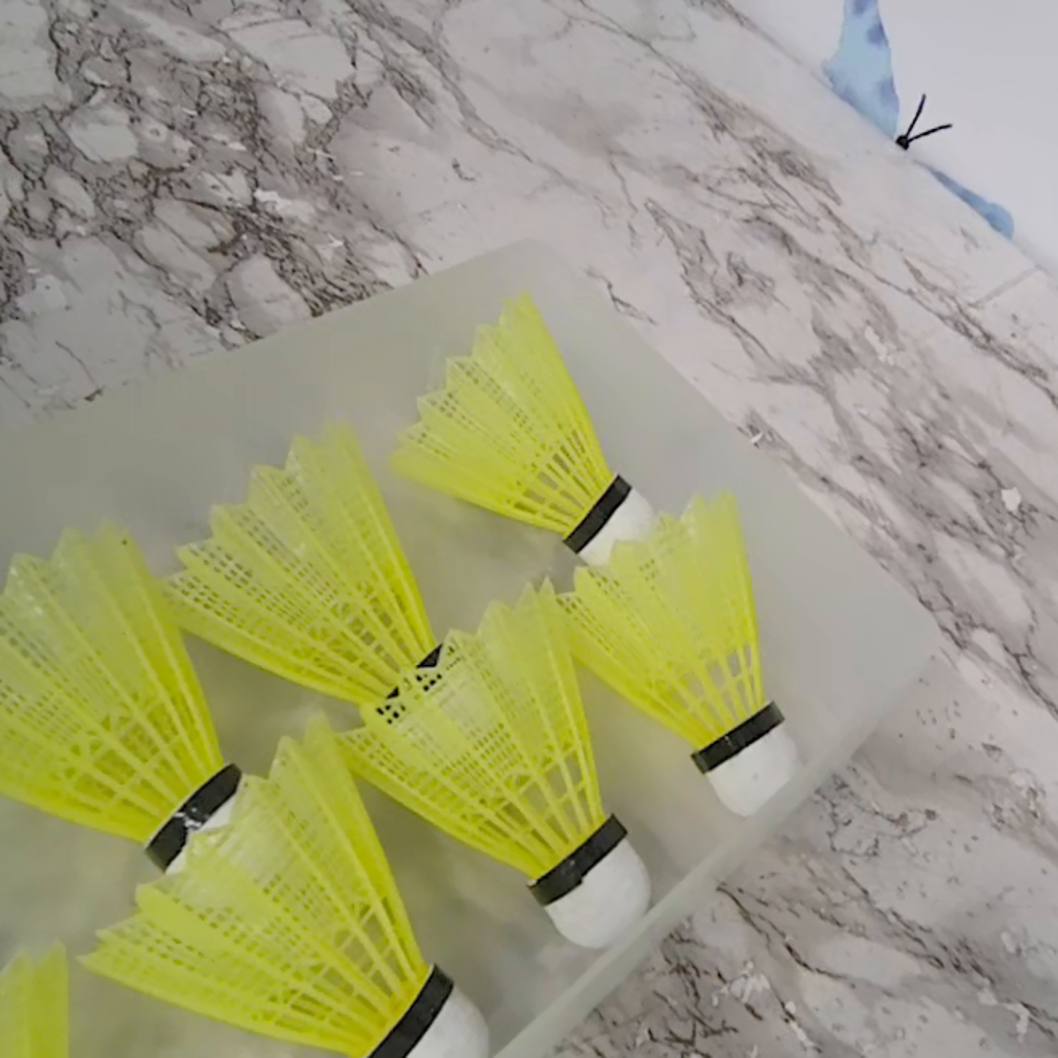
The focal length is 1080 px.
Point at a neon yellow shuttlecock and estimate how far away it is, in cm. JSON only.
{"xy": [469, 744], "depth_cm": 23.8}
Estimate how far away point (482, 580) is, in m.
0.31
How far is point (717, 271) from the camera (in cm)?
43.8
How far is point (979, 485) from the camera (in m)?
0.41
